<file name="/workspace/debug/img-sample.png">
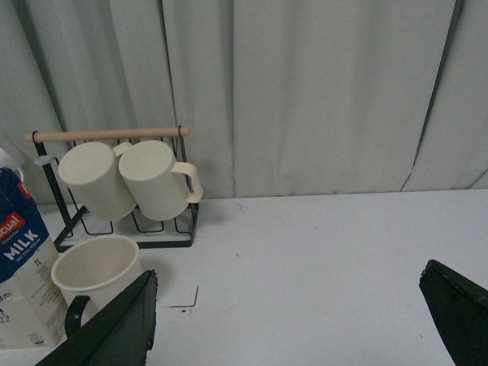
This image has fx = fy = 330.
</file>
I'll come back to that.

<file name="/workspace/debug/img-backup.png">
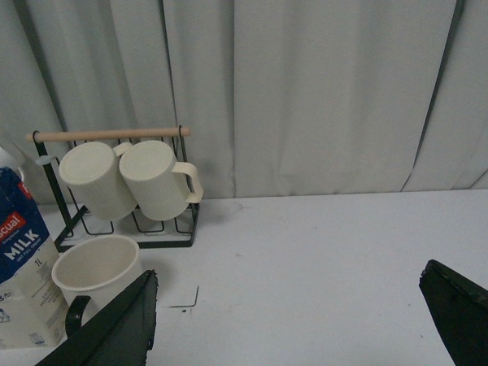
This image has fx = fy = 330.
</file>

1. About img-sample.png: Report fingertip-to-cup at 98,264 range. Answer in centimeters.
38.2
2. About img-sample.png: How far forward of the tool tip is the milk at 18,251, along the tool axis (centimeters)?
17.3
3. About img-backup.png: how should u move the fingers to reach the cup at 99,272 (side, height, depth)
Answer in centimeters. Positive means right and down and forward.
[-20.5, 22.4, 23.9]
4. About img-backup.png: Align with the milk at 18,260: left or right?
left
